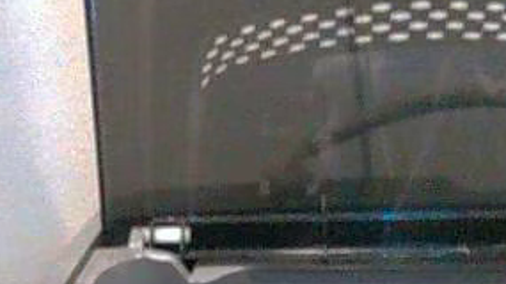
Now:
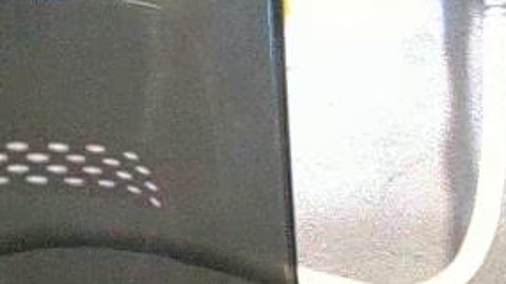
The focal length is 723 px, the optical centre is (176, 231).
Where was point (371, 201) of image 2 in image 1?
out of view
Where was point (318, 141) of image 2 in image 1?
out of view
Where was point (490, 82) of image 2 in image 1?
out of view
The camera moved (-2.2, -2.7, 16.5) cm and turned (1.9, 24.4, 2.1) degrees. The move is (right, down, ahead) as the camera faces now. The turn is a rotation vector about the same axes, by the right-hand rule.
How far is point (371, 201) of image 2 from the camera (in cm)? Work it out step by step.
Match in image 1: out of view, so can't triangulate
Depth ≈ 63.1 cm
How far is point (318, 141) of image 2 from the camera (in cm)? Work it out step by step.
Match in image 1: out of view, so can't triangulate
Depth ≈ 60.3 cm
